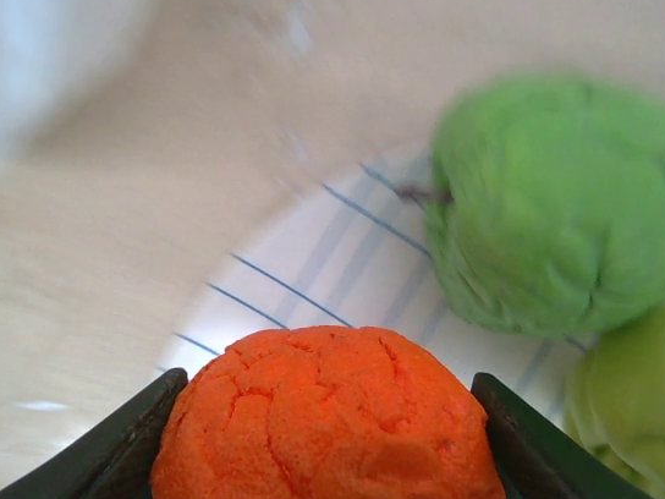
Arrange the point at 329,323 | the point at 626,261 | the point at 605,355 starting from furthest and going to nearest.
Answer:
the point at 329,323 > the point at 605,355 > the point at 626,261

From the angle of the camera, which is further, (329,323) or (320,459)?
(329,323)

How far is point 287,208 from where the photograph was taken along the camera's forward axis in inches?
6.87

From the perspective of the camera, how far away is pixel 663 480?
103 mm

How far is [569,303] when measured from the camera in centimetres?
10.3

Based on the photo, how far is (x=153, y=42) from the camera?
18.2 cm

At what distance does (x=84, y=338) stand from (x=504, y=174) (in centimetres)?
15.5

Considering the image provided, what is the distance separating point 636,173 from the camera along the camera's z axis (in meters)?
0.096

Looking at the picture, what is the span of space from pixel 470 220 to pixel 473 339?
6.8cm

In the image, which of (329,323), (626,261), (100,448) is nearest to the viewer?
(100,448)

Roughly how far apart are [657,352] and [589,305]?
22 mm

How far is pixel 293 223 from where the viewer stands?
0.164 m

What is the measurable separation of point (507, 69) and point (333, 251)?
3.63 inches

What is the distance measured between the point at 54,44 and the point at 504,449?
0.681ft

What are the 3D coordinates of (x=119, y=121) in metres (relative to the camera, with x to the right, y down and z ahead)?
(-0.082, -0.049, 0.181)

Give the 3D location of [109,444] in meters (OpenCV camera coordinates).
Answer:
(-0.031, 0.027, 0.067)

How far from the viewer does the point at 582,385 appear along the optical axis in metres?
0.128

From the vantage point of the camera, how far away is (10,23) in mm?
186

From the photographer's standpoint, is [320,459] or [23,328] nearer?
[320,459]

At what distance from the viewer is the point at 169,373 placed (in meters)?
0.088

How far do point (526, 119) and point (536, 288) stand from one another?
0.119 ft

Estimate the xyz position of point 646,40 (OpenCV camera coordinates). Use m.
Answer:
(0.113, -0.075, 0.171)

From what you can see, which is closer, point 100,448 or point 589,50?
point 100,448
